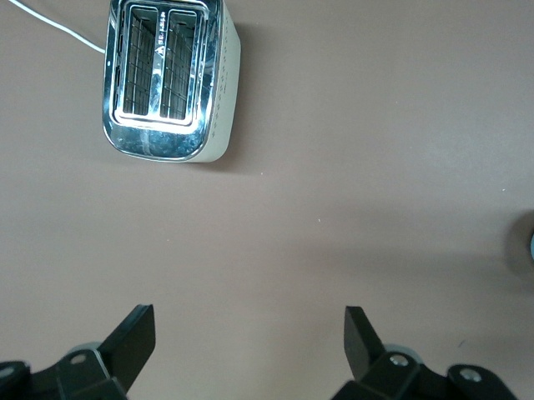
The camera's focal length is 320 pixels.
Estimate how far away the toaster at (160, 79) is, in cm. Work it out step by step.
Actual size ≈ 20.1 cm
Opposite edges: (104, 78), (237, 81)
Size in pixels = √((237 - 104)² + (81 - 78)²) = 133 px
Depth = focal length × actual size / size in pixels = 320 × 20.1 / 133 = 48.4 cm
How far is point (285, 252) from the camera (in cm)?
63.2
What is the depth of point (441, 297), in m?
0.624
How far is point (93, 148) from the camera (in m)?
0.631
